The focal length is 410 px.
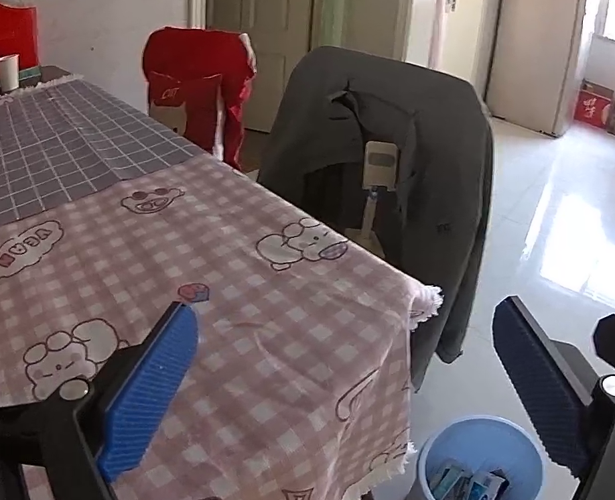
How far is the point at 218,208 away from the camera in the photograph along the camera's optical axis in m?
0.41

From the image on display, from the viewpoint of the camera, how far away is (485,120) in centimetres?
60.2

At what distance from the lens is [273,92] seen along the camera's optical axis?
2389mm

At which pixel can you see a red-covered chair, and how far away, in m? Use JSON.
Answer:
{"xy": [202, 92], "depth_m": 0.979}

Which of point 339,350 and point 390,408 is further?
point 390,408

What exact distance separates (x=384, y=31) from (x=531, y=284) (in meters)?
1.45

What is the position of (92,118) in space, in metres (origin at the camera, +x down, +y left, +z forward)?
(-0.210, 0.375, 0.615)

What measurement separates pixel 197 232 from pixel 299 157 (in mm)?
606

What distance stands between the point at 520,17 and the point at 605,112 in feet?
4.61

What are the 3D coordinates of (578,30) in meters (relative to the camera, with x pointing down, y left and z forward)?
(-1.643, -2.090, 2.357)

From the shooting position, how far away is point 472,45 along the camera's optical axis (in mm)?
2581

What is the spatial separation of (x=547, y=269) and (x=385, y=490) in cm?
114.4

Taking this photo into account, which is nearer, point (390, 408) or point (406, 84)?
point (390, 408)

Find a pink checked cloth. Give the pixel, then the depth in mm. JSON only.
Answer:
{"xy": [8, 262], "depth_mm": 312}

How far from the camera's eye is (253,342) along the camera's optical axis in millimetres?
272

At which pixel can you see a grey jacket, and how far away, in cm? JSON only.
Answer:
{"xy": [396, 152], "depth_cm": 75.2}

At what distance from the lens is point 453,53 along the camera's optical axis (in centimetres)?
240.2

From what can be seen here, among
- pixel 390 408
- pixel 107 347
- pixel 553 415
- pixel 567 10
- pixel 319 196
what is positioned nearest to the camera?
pixel 553 415

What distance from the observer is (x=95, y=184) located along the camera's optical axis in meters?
0.43

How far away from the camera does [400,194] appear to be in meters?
0.71
